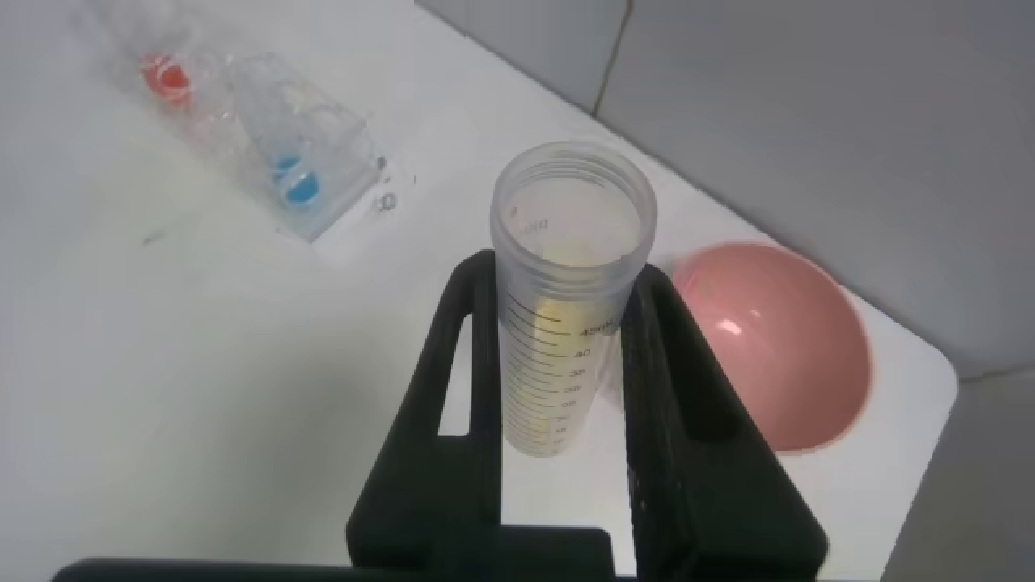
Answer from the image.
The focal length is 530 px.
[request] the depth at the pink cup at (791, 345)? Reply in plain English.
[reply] 39.7cm, roughly.
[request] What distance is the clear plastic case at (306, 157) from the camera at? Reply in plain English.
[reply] About 37.2cm from the camera.
